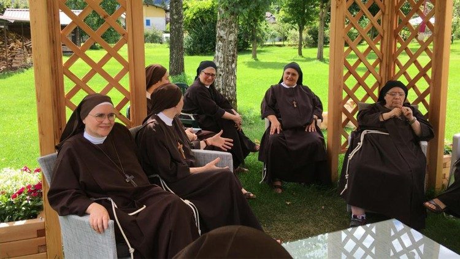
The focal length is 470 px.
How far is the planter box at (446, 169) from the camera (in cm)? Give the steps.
Edge pixels: (447, 154), (446, 187)
Physical span ~ 32.3 cm
Span in pixels = sqrt((447 - 446)**2 + (187 - 154)**2) = 33 px
Distance = focal length * physical span / span in pixels = 470 * 32.3 / 33 = 460.0 cm
